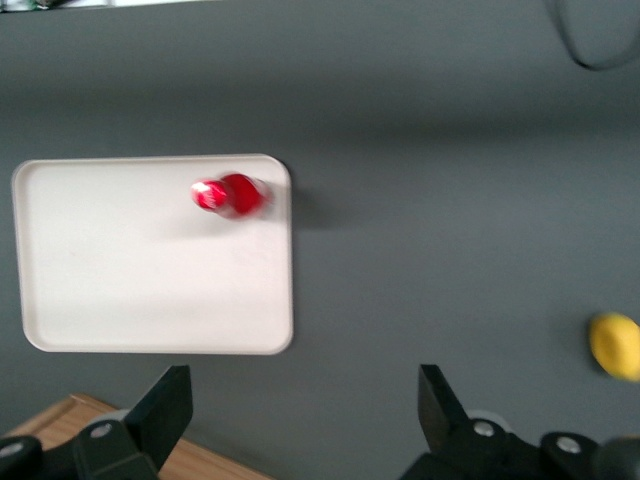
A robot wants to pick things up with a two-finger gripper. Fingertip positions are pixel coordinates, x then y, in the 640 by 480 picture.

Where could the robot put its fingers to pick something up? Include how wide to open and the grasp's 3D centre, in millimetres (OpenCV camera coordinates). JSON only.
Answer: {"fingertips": [[224, 224], [230, 170]], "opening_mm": 54, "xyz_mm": [-96, -42, 380]}

